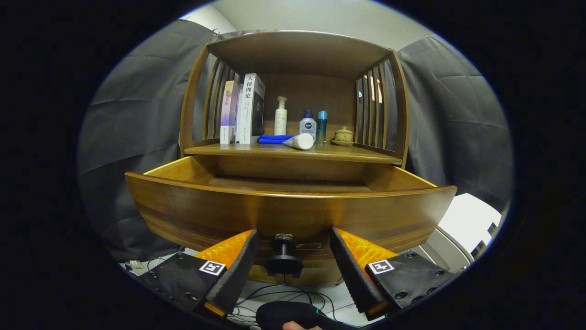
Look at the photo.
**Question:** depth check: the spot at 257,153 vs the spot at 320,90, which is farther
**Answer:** The spot at 320,90 is further.

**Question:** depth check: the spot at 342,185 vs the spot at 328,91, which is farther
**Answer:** The spot at 328,91 is further.

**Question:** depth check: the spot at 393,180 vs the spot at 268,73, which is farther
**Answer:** The spot at 268,73 is further.

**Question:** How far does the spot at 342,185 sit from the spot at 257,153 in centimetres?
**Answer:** Roughly 28.2 centimetres in a straight line.

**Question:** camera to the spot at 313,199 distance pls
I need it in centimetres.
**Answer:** 12.7 centimetres.

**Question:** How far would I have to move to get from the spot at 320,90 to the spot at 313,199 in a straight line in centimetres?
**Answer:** Around 64.1 centimetres, point to point.

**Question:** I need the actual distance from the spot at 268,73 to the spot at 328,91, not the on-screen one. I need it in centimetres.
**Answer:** 29.0 centimetres or so.

